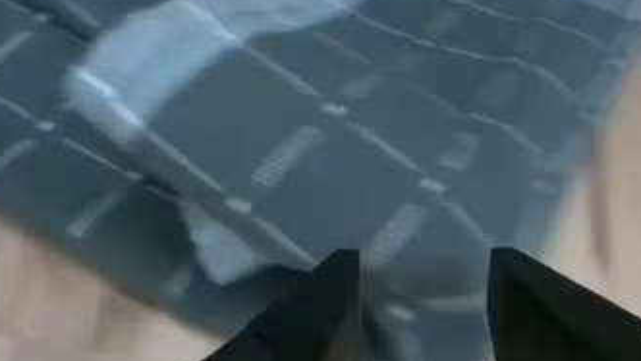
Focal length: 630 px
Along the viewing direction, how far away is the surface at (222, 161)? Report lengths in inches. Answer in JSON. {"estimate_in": 6.4}
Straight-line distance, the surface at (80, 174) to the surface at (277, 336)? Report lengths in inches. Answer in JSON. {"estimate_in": 5.4}
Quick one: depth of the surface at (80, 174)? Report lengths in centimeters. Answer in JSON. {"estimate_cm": 19.0}
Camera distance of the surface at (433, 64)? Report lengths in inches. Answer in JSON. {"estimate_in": 8.7}
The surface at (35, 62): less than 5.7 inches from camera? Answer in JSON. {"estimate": false}
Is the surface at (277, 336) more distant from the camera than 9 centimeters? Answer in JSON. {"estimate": false}
